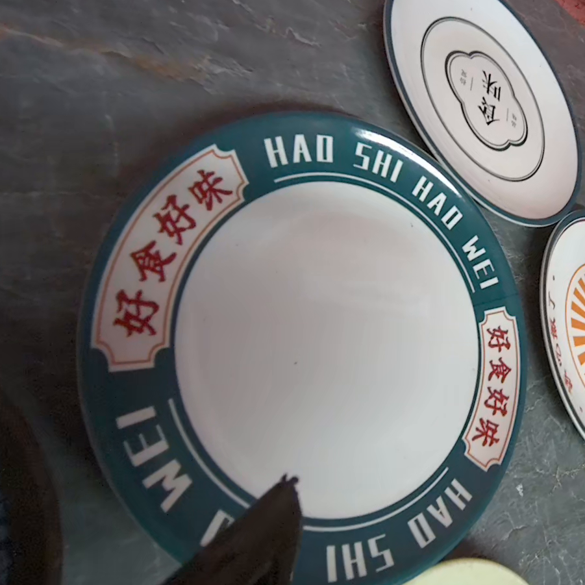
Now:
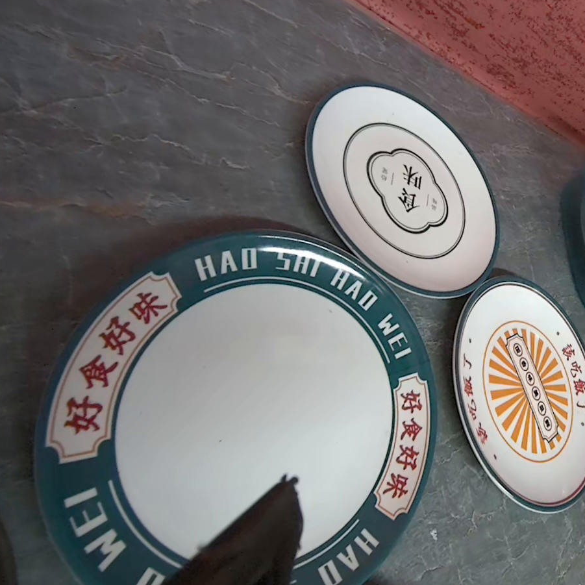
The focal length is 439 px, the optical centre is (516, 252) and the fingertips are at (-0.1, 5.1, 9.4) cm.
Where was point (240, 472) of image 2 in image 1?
[318, 403]
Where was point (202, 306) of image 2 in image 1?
[272, 199]
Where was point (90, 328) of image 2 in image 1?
[142, 205]
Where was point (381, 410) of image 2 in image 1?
[466, 345]
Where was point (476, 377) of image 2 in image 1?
[560, 319]
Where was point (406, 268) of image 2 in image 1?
[489, 187]
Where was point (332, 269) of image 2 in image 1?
[414, 176]
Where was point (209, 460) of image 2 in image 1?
[284, 384]
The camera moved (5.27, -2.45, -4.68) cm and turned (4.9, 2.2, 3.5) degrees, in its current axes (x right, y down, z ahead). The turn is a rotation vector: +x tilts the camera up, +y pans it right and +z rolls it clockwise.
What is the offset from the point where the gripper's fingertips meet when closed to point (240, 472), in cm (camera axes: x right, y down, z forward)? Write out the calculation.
Same point in image 1: (318, 403)
Lens distortion: small
Without the rotation = (318, 403) rotated by (-4.9, -2.2, -3.5) degrees = (301, 463)
Parallax in x = 301 - 240 = 61 px
Pixels from centre = 301 - 516 = -215 px
Depth = (focal length * move right - pixels from centre * move ahead) / parallax = (439 * 5.27 - (-215) * (-4.68)) / 61 = (2313.53 - 1006.2) / 61 = 1307.33 / 61 = 21.4 cm
Right of the camera: about -13.6 cm
Down from the camera: about 10.0 cm
Offset = (right, down, depth) - fingertips = (-13.6, 10.0, 21.4) - (-0.1, 5.1, 9.4) = (-13.5, 4.9, 12.0) cm
Between the fingers? no
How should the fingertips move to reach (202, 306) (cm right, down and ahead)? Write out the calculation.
Same point in image 1: (272, 199)
Lens distortion: small, but non-square pixels can throw off triangulation
Depth: about 22.4 cm
Right of the camera: about -16.0 cm
Down from the camera: about 2.6 cm
Offset = (right, down, depth) - fingertips = (-16.0, 2.6, 22.4) - (-0.1, 5.1, 9.4) = (-15.9, -2.5, 13.0) cm
Between the fingers? no
